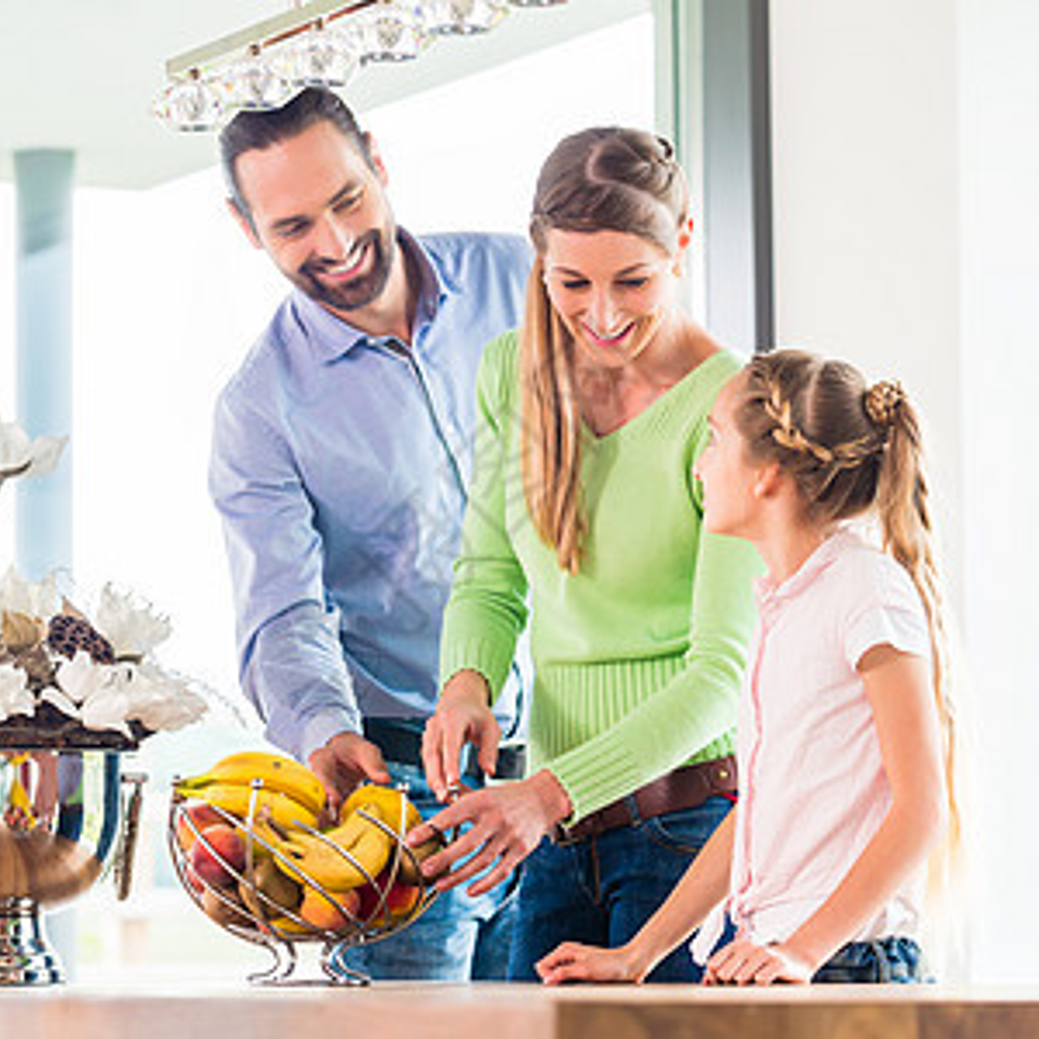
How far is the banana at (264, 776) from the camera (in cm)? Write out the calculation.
Edges: (180, 780), (327, 808)
Real size ≈ 12.1 cm
Size in the image = √((327 - 180)² + (808 - 780)²) = 150 px
Focal length ≈ 3700 px
Depth = focal length · real size / size in the image = 3700 · 12.1 / 150 = 298.5 cm
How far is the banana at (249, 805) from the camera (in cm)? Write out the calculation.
Edges: (185, 793), (319, 819)
Real size ≈ 10.9 cm
Size in the image = √((319 - 185)² + (819 - 793)²) = 136 px
Depth = focal length · real size / size in the image = 3700 · 10.9 / 136 = 296.5 cm
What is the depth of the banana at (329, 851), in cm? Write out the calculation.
Edges: (288, 875), (393, 837)
Real size ≈ 8.8 cm
Size in the image = √((393 - 288)² + (875 - 837)²) = 112 px
Depth = focal length · real size / size in the image = 3700 · 8.8 / 112 = 290.7 cm
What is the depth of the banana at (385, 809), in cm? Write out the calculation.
Edges: (345, 800), (421, 820)
Real size ≈ 6.4 cm
Size in the image = √((421 - 345)² + (820 - 800)²) = 79 px
Depth = focal length · real size / size in the image = 3700 · 6.4 / 79 = 299.7 cm
